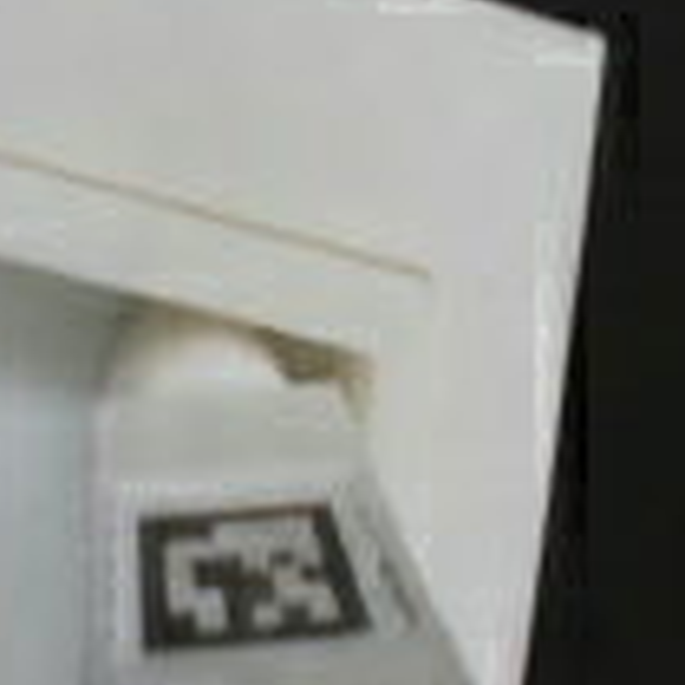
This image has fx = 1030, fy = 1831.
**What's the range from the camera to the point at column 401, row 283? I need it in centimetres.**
14.1 cm, roughly.

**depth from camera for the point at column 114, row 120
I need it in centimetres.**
13.0 cm from the camera.

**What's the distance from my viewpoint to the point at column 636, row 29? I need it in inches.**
The depth is 6.9 in.

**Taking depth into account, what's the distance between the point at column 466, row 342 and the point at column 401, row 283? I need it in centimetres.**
Approximately 1.1 cm.

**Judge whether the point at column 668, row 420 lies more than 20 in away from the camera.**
nope

